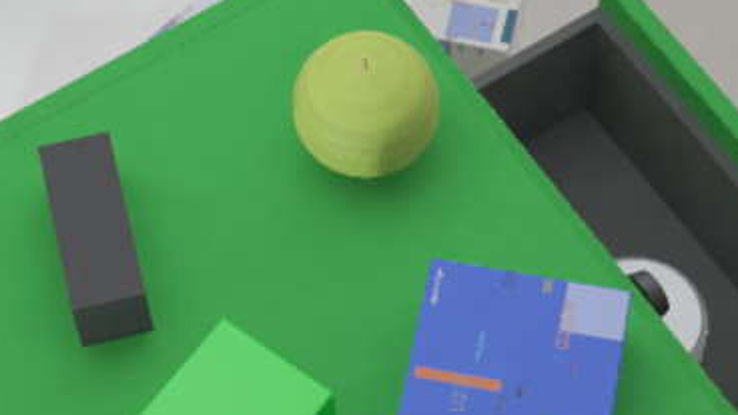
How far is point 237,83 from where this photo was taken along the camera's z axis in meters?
1.069

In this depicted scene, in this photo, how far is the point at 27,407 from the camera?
38.94 inches

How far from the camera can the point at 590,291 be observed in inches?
38.01

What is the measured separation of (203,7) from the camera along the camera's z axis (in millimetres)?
1699

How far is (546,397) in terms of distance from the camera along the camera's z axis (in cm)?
94.2

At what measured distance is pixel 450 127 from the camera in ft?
3.462

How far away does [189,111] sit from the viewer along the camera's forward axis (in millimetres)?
1062

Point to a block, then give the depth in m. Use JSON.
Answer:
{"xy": [95, 239], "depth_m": 0.987}

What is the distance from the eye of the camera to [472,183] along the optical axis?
1040 millimetres
